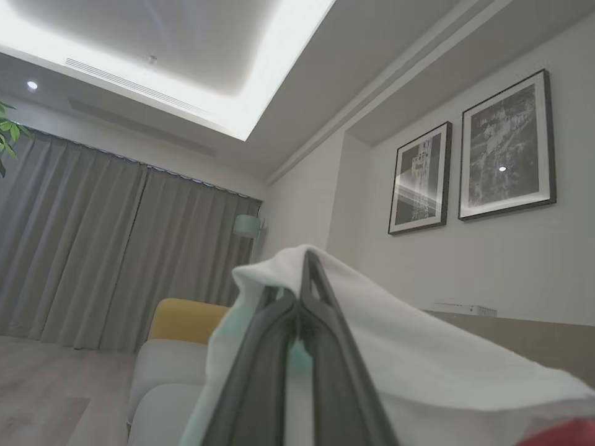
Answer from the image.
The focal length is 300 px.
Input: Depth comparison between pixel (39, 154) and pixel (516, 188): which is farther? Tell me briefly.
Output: That's pixel (39, 154).
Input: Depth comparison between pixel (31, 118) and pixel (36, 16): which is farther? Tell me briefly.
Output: That's pixel (31, 118).
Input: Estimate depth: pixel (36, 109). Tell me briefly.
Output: I'd say 305 cm.
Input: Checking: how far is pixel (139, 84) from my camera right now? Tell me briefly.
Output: Roughly 281 cm.
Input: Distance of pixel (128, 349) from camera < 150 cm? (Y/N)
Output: N
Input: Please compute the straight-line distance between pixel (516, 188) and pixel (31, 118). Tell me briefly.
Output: That's roughly 415 cm.
